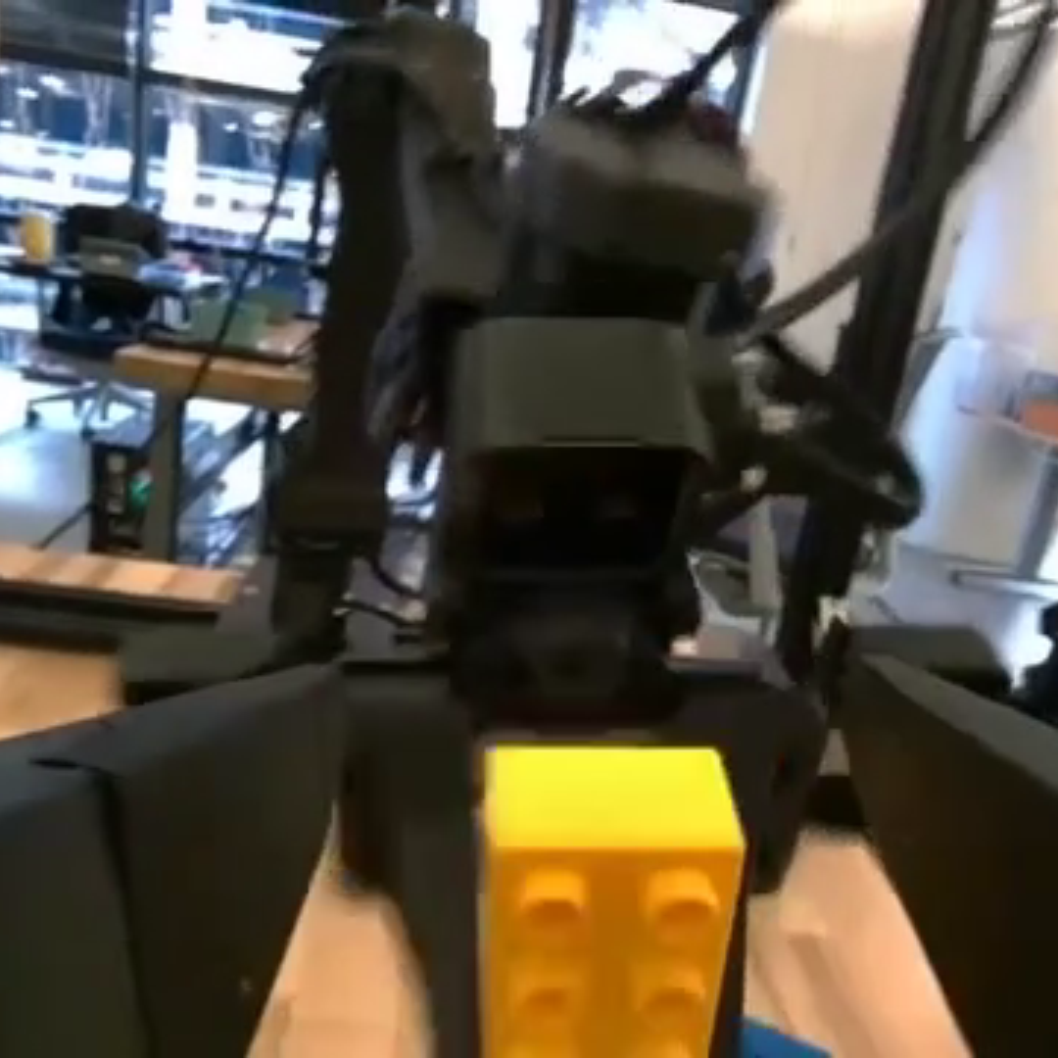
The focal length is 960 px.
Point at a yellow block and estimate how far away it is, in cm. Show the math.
Pixel: (609, 818)
Edges: (486, 902), (736, 902)
Size in pixels = 736 - 486 = 250 px
Real size ≈ 2.7 cm
Depth = focal length × real size / size in pixels = 960 × 2.7 / 250 = 10.4 cm
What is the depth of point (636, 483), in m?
0.19
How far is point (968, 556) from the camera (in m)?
4.04
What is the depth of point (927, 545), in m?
4.08
